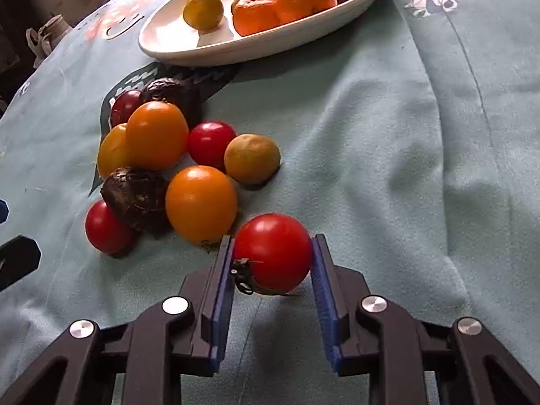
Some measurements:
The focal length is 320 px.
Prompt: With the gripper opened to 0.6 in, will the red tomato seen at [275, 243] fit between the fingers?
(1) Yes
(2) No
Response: 2

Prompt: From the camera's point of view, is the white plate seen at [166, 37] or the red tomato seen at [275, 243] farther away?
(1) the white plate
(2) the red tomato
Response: 1

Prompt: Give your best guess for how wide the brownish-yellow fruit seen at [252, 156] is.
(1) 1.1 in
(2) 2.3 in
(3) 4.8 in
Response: 1

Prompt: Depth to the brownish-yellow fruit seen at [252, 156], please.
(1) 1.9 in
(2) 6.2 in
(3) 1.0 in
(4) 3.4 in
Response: 2

